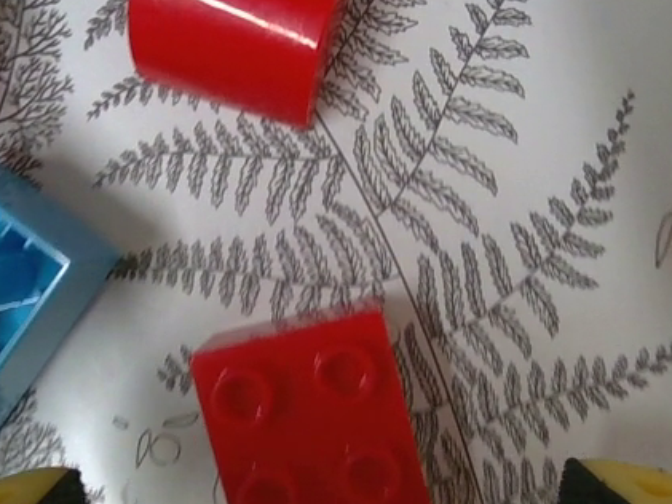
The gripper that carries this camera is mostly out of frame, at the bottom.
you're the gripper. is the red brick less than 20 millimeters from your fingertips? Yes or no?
Yes.
